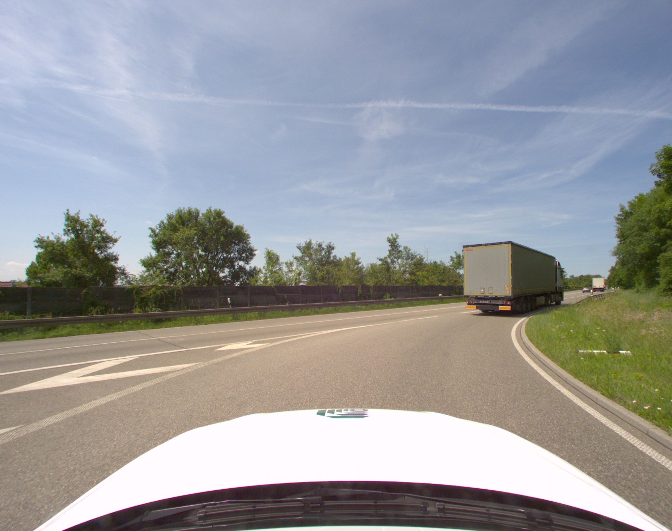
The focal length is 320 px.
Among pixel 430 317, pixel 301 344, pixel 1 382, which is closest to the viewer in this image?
pixel 1 382

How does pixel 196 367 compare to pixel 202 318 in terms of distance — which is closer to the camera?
pixel 196 367

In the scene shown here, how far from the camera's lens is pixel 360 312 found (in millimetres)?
23195

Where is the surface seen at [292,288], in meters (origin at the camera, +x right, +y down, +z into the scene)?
(-3.09, 1.62, 22.48)

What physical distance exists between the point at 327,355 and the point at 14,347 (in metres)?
10.6

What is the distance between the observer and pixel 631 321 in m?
10.1

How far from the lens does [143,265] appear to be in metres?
27.0

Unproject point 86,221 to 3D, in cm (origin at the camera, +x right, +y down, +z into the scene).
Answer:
(-1907, -330, 2461)

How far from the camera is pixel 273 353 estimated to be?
7.65 meters

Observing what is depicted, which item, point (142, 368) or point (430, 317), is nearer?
point (142, 368)

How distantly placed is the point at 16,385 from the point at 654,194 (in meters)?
46.1

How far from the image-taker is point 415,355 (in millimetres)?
7240

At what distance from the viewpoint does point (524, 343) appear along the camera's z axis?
338 inches

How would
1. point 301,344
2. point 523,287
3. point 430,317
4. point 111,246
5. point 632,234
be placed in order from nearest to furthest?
point 301,344, point 430,317, point 523,287, point 111,246, point 632,234

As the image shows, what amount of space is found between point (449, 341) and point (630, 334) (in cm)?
452

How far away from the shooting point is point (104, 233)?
24.5 metres

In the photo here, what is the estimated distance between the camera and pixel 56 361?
7373 millimetres

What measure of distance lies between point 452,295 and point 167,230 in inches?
1251

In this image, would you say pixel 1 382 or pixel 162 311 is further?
pixel 162 311

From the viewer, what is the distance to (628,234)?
3400cm

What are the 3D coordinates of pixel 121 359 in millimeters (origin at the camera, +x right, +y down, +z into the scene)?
(-5122, 2222, 7444)

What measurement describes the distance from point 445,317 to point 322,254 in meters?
16.2

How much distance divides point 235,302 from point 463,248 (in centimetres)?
1389
